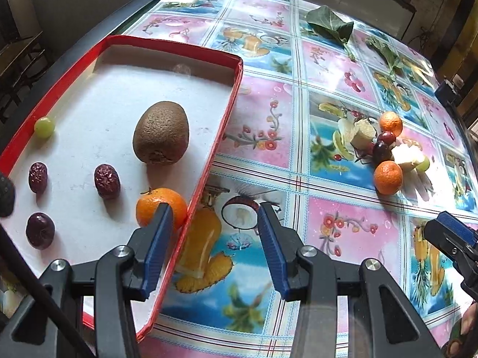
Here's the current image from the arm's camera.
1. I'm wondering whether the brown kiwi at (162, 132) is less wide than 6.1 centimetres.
Yes
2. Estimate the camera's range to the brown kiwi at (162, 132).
16.7 centimetres
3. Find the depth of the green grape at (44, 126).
18.8 centimetres
